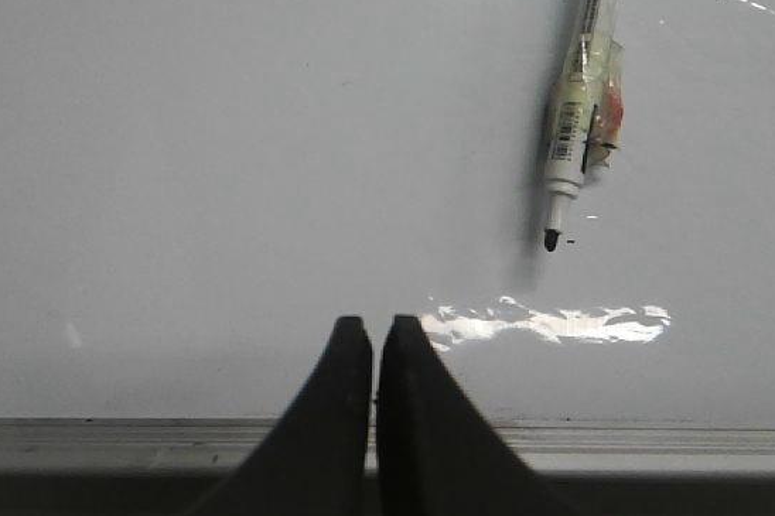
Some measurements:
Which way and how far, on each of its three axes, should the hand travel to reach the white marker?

78 millimetres right, 2 millimetres up and 157 millimetres forward

